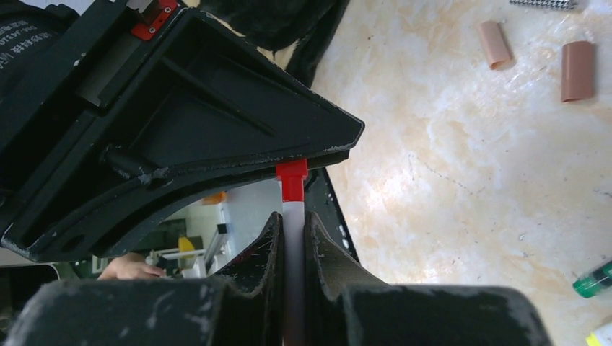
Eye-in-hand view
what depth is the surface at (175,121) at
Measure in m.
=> Somewhere near 0.120 metres.
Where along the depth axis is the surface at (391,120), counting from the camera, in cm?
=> 29.8 centimetres, roughly.
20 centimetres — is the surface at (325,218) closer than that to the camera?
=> No.
